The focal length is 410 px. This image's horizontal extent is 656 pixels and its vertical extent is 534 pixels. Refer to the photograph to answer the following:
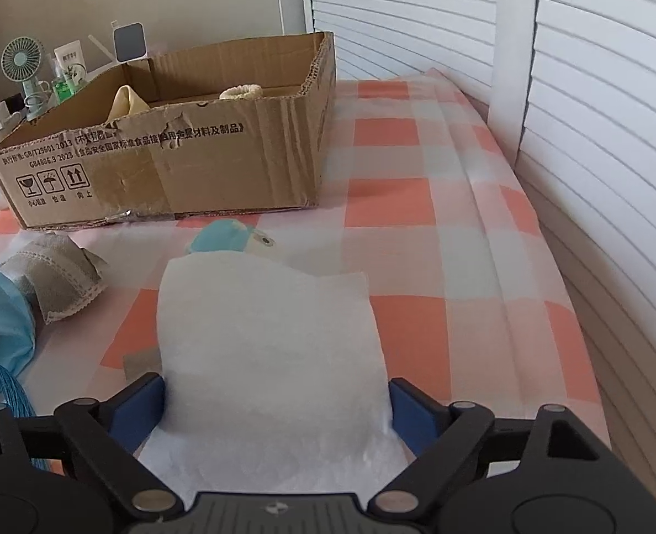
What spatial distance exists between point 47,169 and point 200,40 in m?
0.85

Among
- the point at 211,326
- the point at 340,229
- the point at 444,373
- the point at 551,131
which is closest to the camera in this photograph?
the point at 211,326

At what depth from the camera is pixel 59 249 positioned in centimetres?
20.6

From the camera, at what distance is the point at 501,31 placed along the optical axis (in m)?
0.31

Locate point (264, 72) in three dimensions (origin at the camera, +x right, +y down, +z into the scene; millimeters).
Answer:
(-66, -220, 422)

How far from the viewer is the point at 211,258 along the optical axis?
142 mm

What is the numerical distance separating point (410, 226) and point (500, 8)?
0.25 m

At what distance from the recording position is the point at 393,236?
0.23 metres

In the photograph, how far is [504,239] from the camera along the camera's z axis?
22.9 centimetres

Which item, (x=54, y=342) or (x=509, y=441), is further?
(x=54, y=342)

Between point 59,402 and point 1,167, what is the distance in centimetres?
19.6

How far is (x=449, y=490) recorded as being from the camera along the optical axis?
62 mm

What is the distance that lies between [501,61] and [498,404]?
320 millimetres

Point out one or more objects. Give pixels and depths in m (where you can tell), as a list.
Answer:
- cardboard box (180, 151): 0.229 m
- grey lace-edged cloth (52, 272)
- white towel (268, 344): 0.126 m

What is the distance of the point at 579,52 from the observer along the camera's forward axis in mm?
241

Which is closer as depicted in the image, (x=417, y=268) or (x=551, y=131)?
(x=417, y=268)

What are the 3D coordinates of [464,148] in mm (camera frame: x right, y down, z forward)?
(114, -97, 317)

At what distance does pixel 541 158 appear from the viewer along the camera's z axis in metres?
0.33
